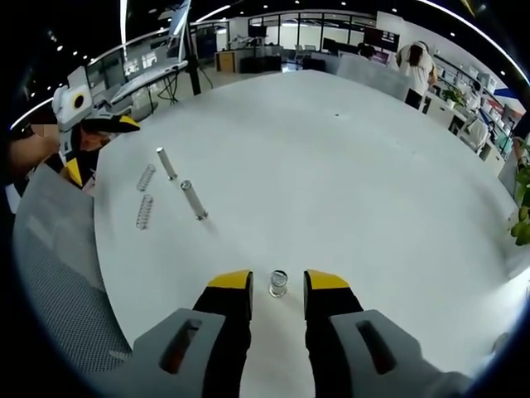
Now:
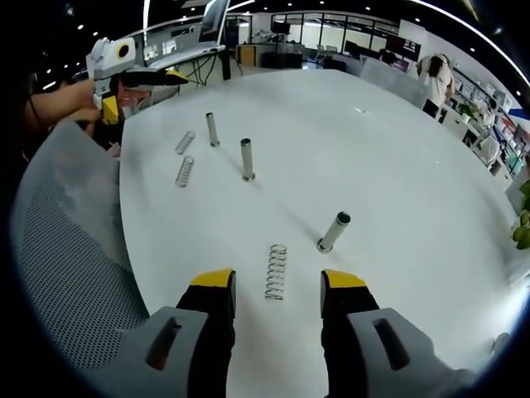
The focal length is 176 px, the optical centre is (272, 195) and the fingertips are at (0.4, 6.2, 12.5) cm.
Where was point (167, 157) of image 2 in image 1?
[130, 194]
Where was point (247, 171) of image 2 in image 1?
[198, 211]
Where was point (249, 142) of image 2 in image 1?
[191, 186]
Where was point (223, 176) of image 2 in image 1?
[181, 213]
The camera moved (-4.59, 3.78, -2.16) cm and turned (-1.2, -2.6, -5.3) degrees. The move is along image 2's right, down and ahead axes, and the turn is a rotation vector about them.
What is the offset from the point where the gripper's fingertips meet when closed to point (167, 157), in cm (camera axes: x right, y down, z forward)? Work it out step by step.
In image 1: (130, 194)
Lens distortion: too large to triangulate
Depth ≈ 25.8 cm
Right of the camera ≈ -18.1 cm
Down from the camera ≈ -6.7 cm
Offset = (right, down, depth) - fingertips = (-18.1, -6.7, 25.8) - (0.4, 6.2, 12.5) = (-18.5, -12.9, 13.3) cm
Is that point where the fingertips would close? no
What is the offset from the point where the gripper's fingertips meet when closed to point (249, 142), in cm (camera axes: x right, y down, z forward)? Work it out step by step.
In image 1: (191, 186)
Lens distortion: too large to triangulate
Depth ≈ 18.6 cm
Right of the camera ≈ -2.5 cm
Down from the camera ≈ -5.9 cm
Offset = (right, down, depth) - fingertips = (-2.5, -5.9, 18.6) - (0.4, 6.2, 12.5) = (-2.9, -12.1, 6.1) cm
Is that point where the fingertips would close? no
